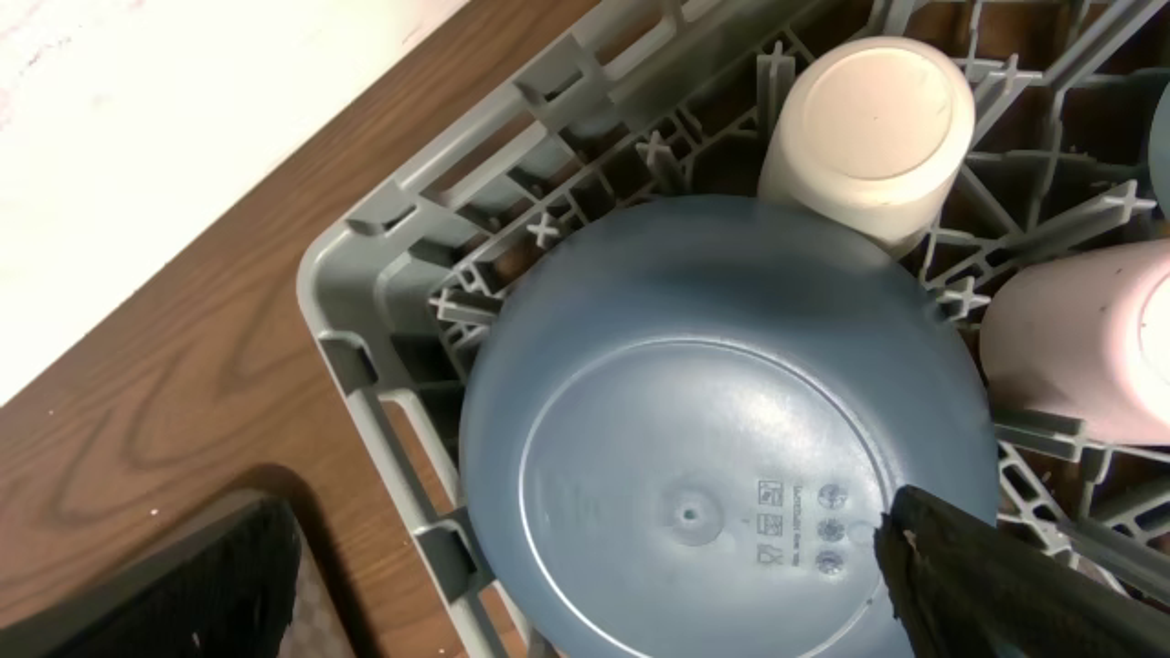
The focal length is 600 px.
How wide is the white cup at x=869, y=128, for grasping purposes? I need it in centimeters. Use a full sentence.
To grasp the white cup at x=869, y=128, the gripper must open about 5.6 centimeters.
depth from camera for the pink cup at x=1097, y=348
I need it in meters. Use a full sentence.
Seen from the camera, the pink cup at x=1097, y=348 lies at a depth of 0.170 meters.
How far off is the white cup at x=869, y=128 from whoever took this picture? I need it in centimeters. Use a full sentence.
The white cup at x=869, y=128 sits 18.3 centimeters from the camera.
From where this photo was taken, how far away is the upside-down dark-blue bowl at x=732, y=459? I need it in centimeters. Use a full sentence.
The upside-down dark-blue bowl at x=732, y=459 has a depth from the camera of 17.7 centimeters.
